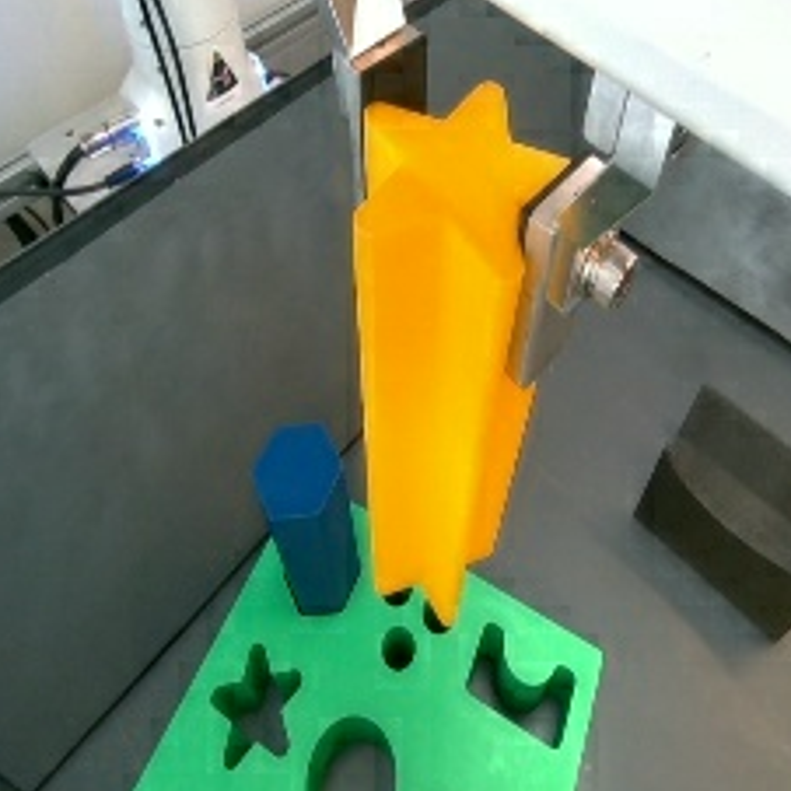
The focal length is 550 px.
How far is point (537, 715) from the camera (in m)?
0.375
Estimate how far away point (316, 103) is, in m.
0.465
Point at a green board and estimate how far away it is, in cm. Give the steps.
Pixel: (453, 708)
Edge pixels: (201, 668), (600, 668)
Size in pixels = 600 - 201 = 399 px
Physical size ≈ 25.5 cm
Depth = focal length * physical size / size in pixels = 550 * 25.5 / 399 = 35.2 cm
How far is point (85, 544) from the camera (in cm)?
37.2
